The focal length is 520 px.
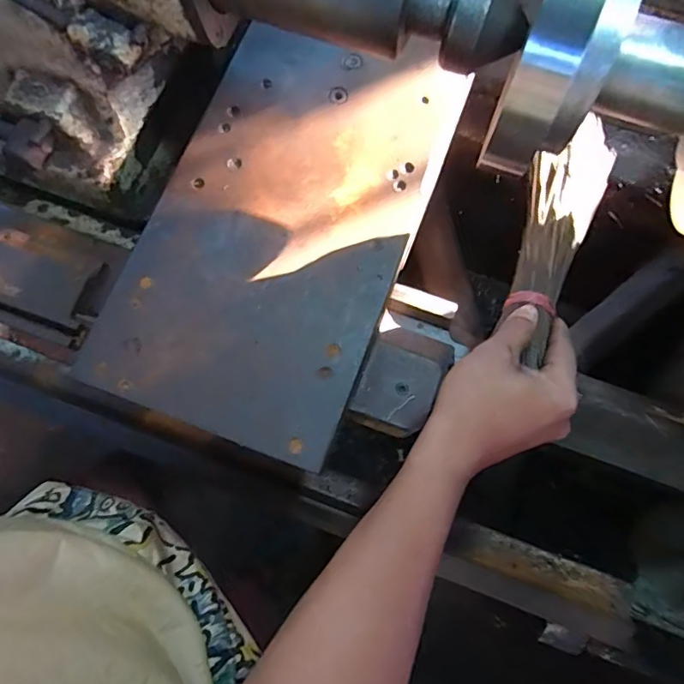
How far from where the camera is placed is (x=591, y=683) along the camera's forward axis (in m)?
1.01

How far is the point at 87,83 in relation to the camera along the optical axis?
427 mm

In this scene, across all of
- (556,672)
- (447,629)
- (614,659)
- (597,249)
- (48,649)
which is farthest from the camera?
(447,629)

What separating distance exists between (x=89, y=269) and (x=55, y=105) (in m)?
0.14

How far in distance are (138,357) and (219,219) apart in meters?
0.14

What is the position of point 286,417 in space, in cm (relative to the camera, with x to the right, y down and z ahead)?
(-4.4, 6.0, 40.9)

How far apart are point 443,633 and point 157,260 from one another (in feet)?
3.59

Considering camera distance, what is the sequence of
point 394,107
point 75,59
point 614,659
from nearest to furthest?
point 75,59 → point 394,107 → point 614,659

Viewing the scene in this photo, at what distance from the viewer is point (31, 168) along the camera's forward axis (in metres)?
0.47

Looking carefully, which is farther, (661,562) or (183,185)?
(661,562)

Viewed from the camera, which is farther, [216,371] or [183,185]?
[183,185]

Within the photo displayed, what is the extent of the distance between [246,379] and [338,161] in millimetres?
210

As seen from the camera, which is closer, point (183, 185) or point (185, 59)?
point (183, 185)

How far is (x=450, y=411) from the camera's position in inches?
13.44

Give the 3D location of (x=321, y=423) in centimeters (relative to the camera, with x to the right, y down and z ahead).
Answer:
(-1.6, 6.4, 40.8)

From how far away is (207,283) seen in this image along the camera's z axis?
0.43m

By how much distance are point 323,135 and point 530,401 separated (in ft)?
0.98

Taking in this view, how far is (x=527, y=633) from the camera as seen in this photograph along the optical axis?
1.10 meters

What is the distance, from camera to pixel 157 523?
1.737 feet

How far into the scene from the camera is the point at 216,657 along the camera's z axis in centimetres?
41.8

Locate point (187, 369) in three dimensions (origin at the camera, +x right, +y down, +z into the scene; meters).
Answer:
(-0.123, 0.021, 0.410)

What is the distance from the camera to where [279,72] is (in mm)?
484

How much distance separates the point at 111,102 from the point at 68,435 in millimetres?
1172
